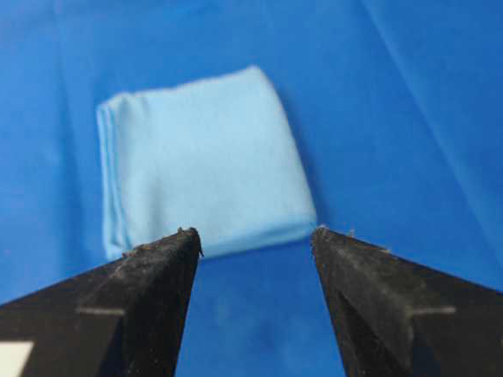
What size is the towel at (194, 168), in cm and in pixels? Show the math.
Real size ≈ 14.5 cm
Opposite edges: (103, 188), (296, 148)
Size in pixels = √((296 - 103)² + (188 - 148)²) = 197 px
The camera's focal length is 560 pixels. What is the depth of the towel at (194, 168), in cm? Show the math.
Depth = focal length · real size / size in pixels = 560 · 14.5 / 197 = 41.2 cm
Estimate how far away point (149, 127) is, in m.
0.43
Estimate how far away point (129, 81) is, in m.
0.47
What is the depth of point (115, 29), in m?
0.51
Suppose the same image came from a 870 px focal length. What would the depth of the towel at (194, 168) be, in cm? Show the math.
Depth = focal length · real size / size in pixels = 870 · 14.5 / 197 = 64.0 cm
